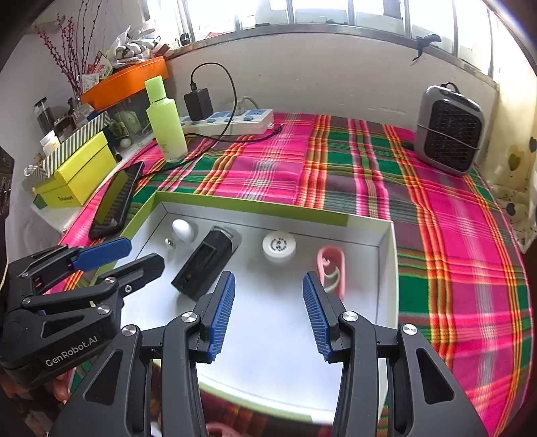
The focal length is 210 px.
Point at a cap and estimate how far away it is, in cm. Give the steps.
Pixel: (279, 247)
Edge pixels: (261, 247), (296, 247)
Apparent span = 296 - 261 = 35 px
Real span ≈ 2.7 cm
Depth = focal length * real span / apparent span = 210 * 2.7 / 35 = 16.2 cm
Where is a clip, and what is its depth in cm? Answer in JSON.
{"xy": [331, 265], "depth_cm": 15.0}
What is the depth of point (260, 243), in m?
0.19
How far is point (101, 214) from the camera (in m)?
0.25
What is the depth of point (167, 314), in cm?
15.2
